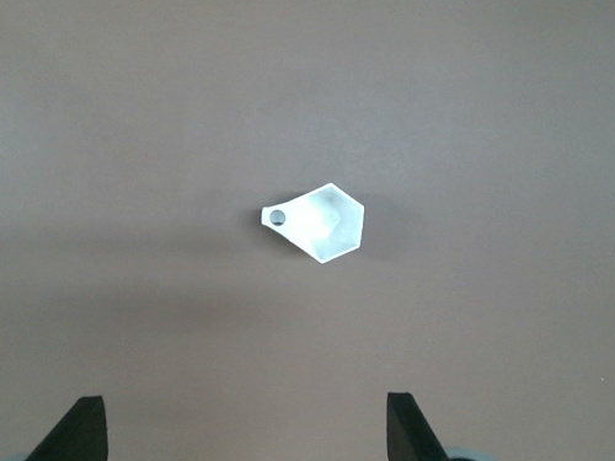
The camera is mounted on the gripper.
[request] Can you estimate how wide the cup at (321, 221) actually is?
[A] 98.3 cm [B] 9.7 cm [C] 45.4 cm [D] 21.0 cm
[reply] B
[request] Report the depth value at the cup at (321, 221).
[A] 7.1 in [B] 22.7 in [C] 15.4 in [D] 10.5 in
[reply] B
